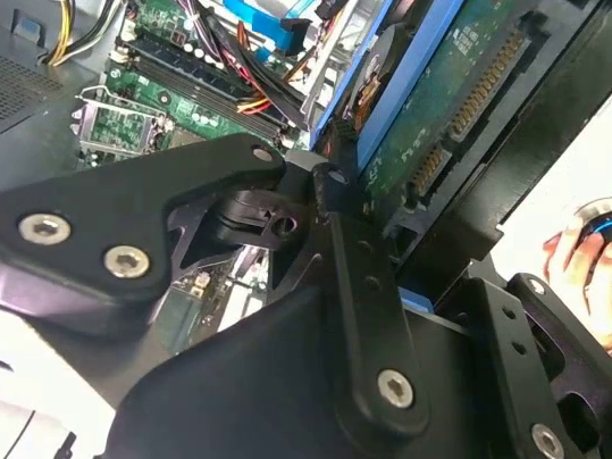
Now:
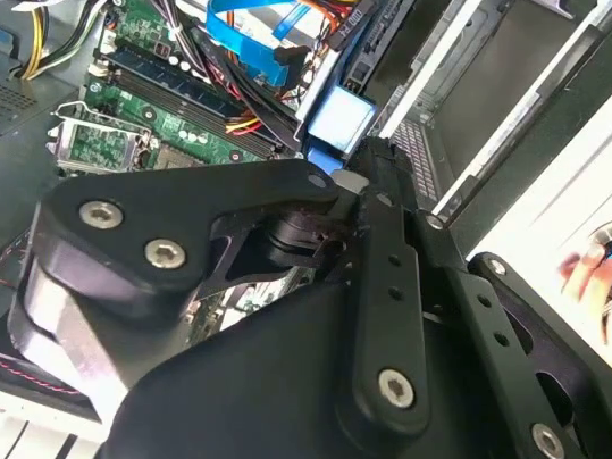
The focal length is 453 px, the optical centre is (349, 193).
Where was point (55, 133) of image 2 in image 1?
[78, 115]
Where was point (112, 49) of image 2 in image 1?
[133, 37]
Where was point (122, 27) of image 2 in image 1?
[141, 17]
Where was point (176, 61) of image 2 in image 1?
[191, 49]
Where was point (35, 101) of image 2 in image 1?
[61, 85]
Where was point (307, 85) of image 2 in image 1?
[310, 70]
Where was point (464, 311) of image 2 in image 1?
on the gripper
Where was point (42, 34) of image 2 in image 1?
[69, 23]
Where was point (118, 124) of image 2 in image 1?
[136, 107]
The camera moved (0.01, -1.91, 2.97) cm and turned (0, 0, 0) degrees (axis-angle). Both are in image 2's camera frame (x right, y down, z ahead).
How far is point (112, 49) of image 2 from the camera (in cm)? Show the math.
Same point in image 1: (133, 37)
Lens distortion: small
Without the rotation = (133, 37) rotated by (0, 0, 0) degrees = (133, 37)
Parallax in x = 133 − 112 = 21 px
Pixels from centre = 133 − 349 = -216 px
Depth = (focal length × move right − pixels from centre × move ahead) / parallax = (453 × 0.01 − (-216) × 2.97) / 21 = (4.53 − (-641.52)) / 21 = 646.05 / 21 = 30.8 cm
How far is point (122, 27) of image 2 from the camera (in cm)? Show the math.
Same point in image 1: (141, 17)
Lens distortion: small
Without the rotation = (141, 17) rotated by (0, 0, 0) degrees = (141, 17)
Parallax in x = 141 − 122 = 19 px
Pixels from centre = 141 − 349 = -208 px
Depth = (focal length × move right − pixels from centre × move ahead) / parallax = (453 × 0.01 − (-208) × 2.97) / 19 = (4.53 − (-617.76)) / 19 = 622.29 / 19 = 32.8 cm
